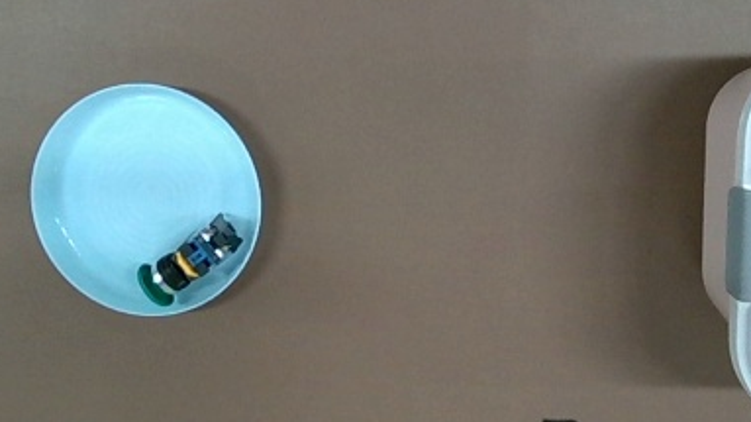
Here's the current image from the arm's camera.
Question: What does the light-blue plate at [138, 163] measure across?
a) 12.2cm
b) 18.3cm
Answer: b) 18.3cm

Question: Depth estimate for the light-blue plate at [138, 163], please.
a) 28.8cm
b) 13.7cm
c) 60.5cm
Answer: c) 60.5cm

